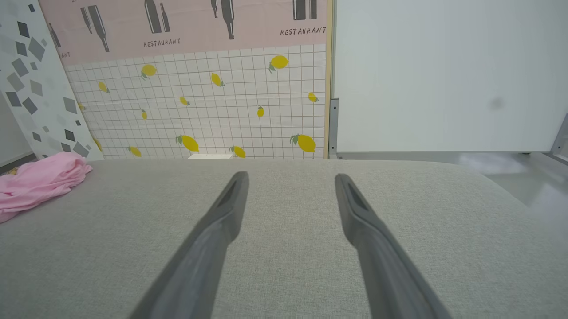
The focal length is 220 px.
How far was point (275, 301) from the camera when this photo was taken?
0.230m

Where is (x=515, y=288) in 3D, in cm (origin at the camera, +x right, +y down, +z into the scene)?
(24.9, 14.1, 22.2)

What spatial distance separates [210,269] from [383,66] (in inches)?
42.22

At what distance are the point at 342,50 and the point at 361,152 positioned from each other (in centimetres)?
50.1

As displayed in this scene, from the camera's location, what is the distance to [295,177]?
43.8cm

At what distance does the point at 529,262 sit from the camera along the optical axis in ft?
0.816

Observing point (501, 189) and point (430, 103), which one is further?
point (430, 103)

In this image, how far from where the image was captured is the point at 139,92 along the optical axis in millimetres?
1019

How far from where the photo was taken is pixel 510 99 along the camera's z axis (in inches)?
36.62

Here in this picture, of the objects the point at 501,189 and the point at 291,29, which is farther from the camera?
the point at 291,29

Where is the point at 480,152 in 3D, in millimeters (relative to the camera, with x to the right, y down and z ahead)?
(960, -28, 1053)

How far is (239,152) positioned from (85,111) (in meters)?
0.849

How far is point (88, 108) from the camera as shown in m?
1.099

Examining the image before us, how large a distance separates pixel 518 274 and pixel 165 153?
4.273 feet

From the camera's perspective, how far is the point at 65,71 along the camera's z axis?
1.023 meters

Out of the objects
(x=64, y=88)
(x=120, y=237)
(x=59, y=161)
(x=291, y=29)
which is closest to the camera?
(x=120, y=237)

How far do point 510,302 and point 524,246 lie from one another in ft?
0.351

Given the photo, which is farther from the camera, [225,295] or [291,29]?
[291,29]

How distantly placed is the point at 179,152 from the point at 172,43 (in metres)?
0.518

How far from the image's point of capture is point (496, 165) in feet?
3.490

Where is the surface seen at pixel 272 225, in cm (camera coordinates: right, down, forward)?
(-1.7, 9.8, 32.0)

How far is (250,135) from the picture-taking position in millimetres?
1041

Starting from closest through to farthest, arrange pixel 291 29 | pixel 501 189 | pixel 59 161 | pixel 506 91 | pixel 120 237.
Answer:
pixel 120 237 < pixel 501 189 < pixel 59 161 < pixel 291 29 < pixel 506 91
